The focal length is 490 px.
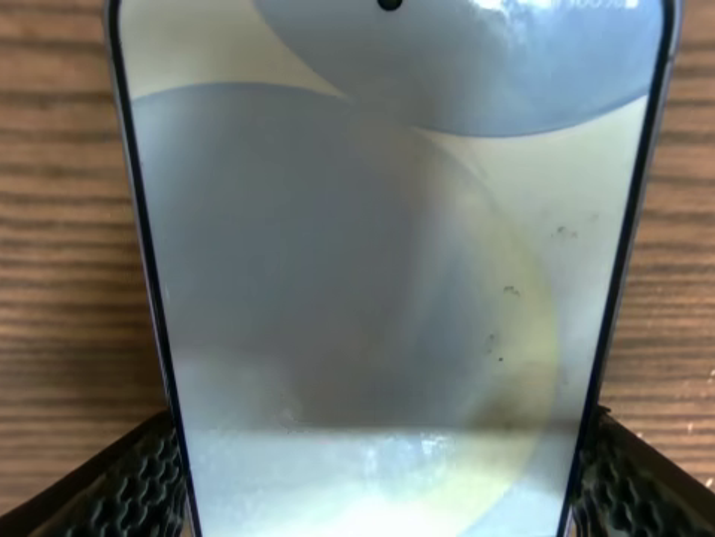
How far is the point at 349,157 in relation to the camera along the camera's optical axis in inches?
2.78

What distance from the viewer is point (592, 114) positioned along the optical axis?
68 millimetres

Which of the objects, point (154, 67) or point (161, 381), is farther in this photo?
point (161, 381)

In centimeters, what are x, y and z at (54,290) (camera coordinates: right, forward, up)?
(-5.5, 8.7, -0.4)

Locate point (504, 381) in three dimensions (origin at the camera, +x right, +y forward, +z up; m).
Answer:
(0.025, 0.083, -0.019)

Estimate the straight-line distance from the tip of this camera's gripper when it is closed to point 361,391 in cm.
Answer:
1.6

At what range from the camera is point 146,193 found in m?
0.074

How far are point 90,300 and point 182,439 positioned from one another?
31mm

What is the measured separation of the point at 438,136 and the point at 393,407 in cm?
4.7

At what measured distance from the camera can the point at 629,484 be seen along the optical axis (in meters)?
0.081

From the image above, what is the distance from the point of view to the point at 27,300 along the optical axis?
88 millimetres

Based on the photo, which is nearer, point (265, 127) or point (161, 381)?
point (265, 127)

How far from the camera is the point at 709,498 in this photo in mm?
67

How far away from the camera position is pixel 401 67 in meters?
0.066

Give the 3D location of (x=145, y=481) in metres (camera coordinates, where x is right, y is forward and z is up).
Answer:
(-0.037, 0.084, -0.037)

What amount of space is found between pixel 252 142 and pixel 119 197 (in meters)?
0.027

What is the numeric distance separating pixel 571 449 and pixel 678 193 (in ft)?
0.160

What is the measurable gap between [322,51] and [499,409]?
0.214 feet

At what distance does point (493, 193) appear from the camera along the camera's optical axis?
0.072 metres

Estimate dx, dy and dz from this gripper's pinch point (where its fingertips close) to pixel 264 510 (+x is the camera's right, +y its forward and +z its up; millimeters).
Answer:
(-18, 0, -14)

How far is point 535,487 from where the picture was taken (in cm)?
9.2

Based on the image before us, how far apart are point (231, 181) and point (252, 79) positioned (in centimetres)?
1.5

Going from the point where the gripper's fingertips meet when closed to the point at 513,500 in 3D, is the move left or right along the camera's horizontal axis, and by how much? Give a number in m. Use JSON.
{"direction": "right", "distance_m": 0.030}
